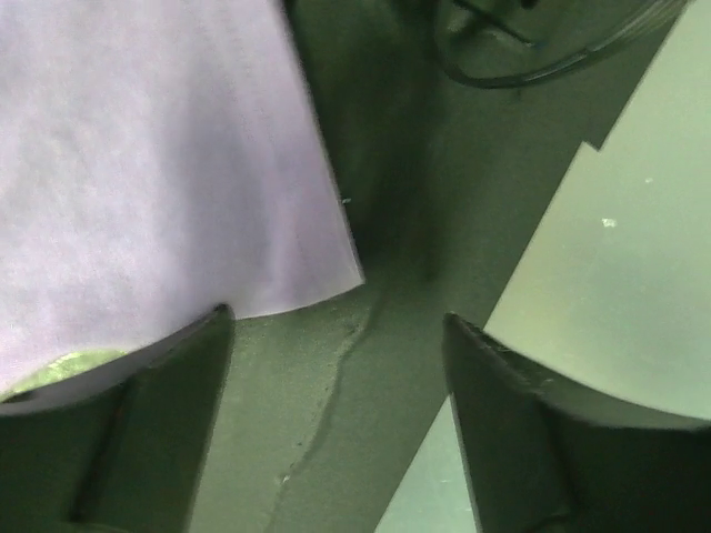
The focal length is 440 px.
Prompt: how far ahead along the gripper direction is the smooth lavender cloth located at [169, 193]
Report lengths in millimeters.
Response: 26 millimeters

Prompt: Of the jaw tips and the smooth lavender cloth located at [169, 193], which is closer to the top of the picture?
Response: the smooth lavender cloth located at [169, 193]

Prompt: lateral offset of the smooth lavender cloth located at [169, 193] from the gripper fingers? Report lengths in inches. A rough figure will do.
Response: 2 inches to the left

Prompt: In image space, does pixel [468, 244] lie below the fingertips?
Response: no

